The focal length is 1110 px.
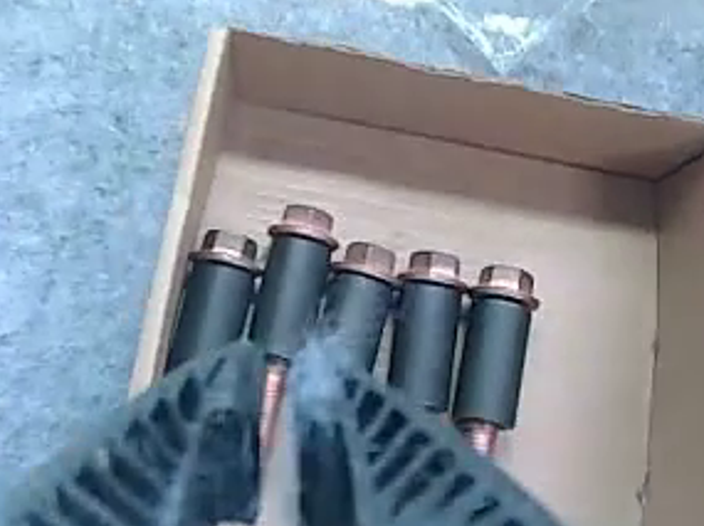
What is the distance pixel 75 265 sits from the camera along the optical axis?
31.9cm

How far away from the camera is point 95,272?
31.9 centimetres

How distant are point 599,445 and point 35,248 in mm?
171

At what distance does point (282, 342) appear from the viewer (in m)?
0.30

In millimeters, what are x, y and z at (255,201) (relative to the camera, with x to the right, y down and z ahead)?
(-29, -18, 329)

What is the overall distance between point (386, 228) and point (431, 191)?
18 mm

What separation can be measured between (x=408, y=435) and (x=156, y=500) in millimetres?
25

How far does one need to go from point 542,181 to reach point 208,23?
0.11 meters

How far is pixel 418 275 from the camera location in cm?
31.2

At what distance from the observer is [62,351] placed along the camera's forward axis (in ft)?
1.03

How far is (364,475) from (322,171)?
0.753 ft

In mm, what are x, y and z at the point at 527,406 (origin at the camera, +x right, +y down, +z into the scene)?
(51, 41, 327)

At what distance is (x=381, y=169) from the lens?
13.26 inches

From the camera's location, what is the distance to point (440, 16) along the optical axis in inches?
13.87

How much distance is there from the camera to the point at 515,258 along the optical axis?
1.105 ft

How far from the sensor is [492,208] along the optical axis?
33.9 cm

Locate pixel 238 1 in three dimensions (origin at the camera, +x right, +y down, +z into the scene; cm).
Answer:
(-3.6, -8.2, 34.3)

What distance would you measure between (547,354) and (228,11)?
0.469 ft
